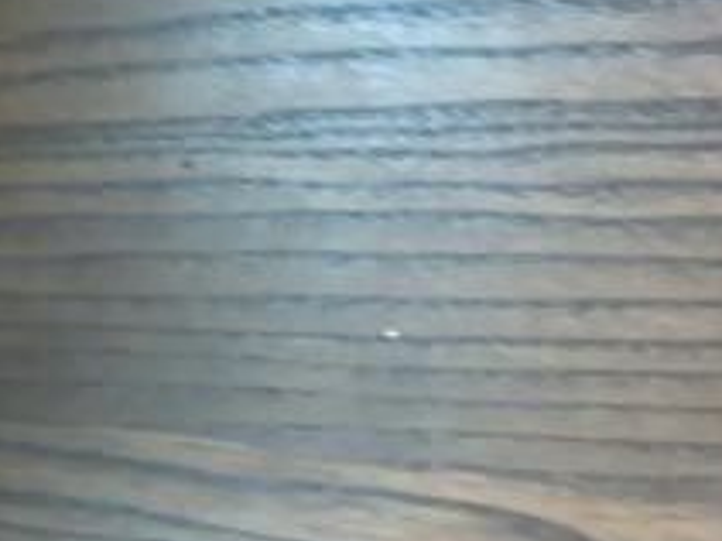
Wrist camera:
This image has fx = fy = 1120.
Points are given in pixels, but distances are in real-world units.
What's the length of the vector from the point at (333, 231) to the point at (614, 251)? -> about 5.0 cm
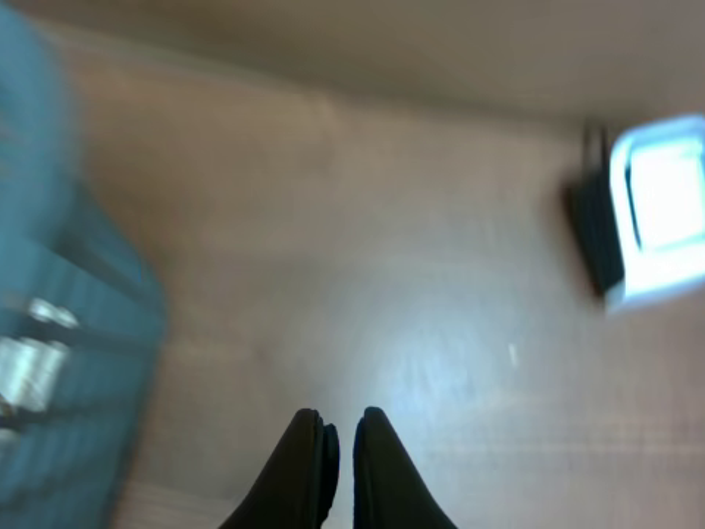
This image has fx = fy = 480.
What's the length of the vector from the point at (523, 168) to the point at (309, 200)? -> about 20.7 cm
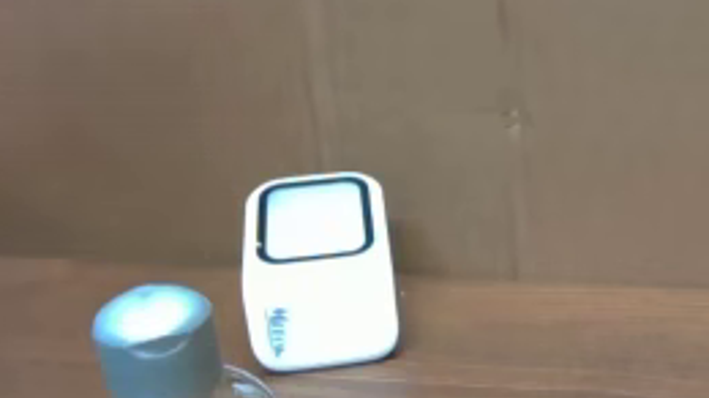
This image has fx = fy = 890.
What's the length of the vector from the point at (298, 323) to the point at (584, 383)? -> about 17.4 cm
